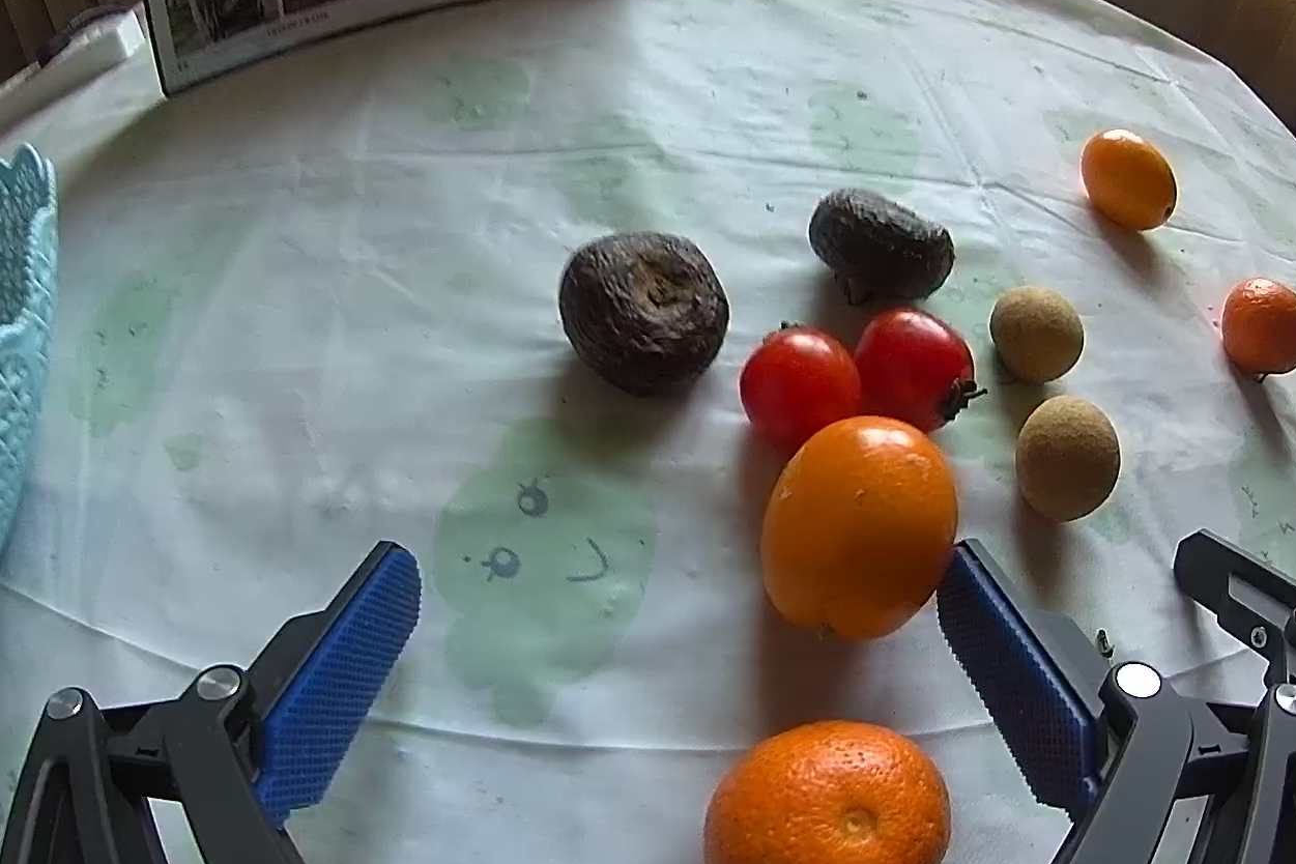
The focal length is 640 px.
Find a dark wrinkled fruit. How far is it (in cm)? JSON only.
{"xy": [641, 300], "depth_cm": 13.9}
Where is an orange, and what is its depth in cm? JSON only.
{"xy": [826, 833], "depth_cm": 7.0}
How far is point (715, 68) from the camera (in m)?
0.246
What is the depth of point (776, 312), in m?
0.166
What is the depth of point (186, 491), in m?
0.123
